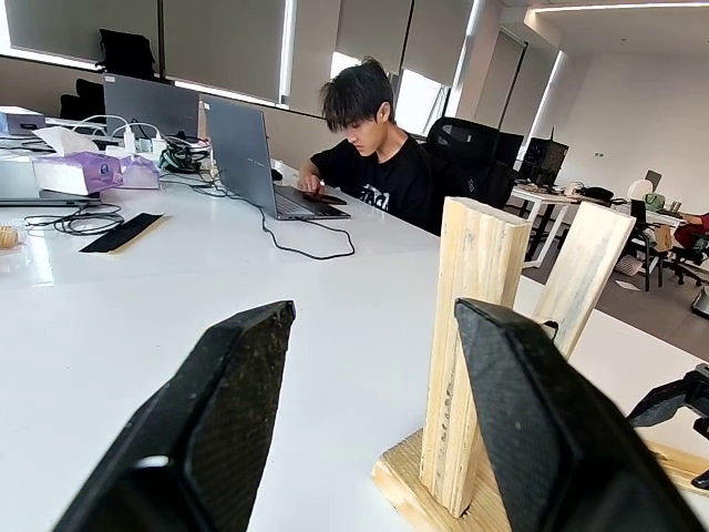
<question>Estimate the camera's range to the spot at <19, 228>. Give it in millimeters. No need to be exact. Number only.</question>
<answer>538</answer>
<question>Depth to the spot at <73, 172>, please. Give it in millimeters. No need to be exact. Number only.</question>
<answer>644</answer>
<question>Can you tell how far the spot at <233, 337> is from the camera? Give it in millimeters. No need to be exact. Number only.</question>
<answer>68</answer>
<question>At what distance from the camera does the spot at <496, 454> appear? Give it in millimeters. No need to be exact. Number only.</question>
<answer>73</answer>
